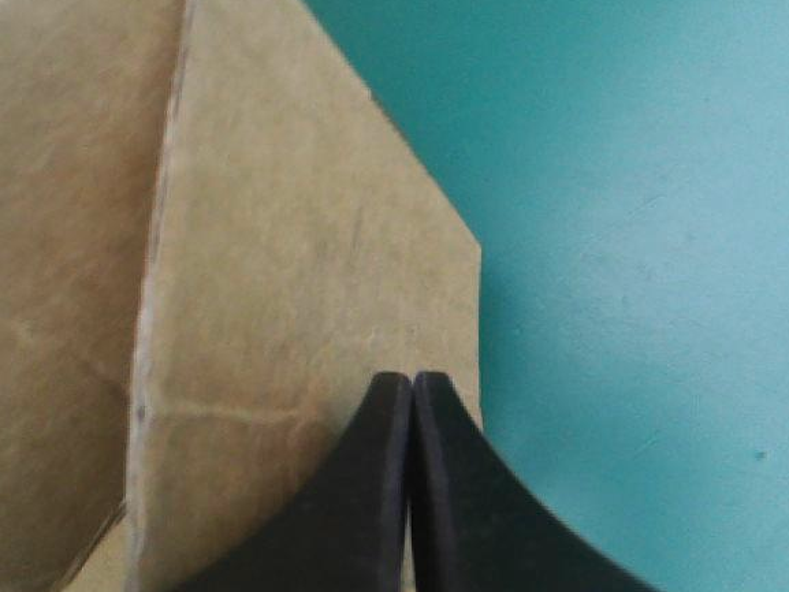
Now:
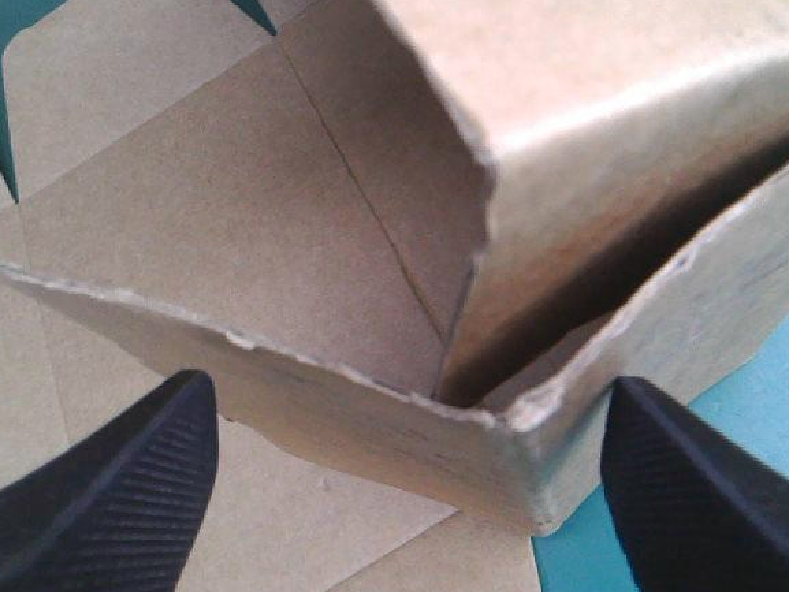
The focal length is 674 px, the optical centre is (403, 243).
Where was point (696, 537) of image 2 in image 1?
on the gripper
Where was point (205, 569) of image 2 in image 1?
out of view
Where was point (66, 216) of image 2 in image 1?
out of view
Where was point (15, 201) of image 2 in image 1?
out of view
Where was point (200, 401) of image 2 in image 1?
on the gripper
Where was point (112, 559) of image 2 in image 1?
on the gripper
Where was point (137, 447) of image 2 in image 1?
on the gripper
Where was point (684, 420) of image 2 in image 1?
on the gripper
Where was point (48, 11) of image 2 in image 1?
out of view
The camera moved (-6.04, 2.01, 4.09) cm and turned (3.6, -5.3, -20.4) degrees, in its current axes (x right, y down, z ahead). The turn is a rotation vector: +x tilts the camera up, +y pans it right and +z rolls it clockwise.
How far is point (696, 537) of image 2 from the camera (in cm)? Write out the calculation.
In image 1: it moves with the camera, so can't triangulate
Depth by eye ~ 8.8 cm
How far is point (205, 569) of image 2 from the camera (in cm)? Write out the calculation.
In image 1: out of view, so can't triangulate
Depth by eye ~ 28.7 cm
